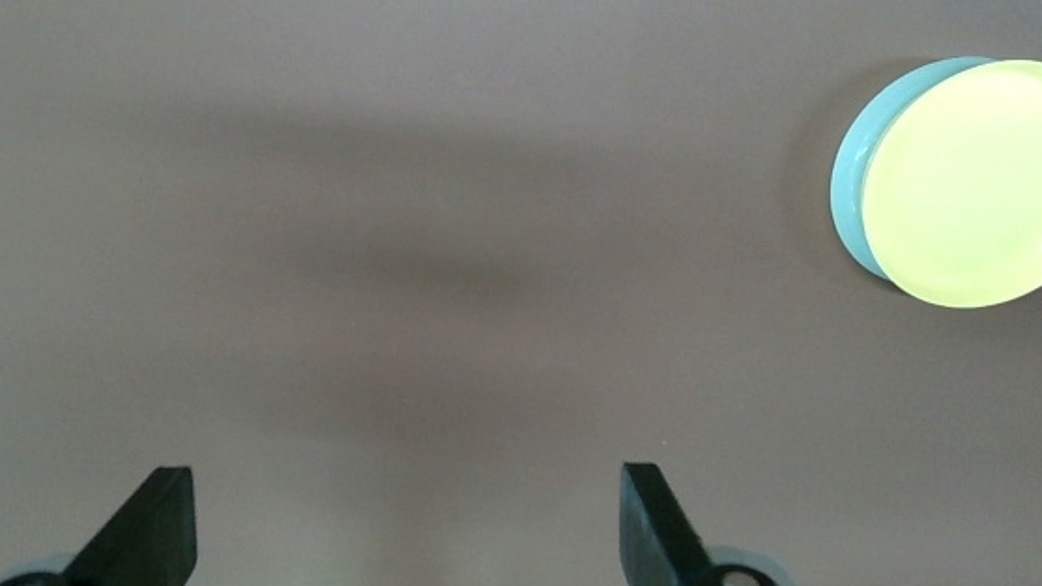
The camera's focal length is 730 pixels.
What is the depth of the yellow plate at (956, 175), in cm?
53.2
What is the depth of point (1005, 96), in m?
0.48
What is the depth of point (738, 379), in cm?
60.0
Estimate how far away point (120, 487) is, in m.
0.63
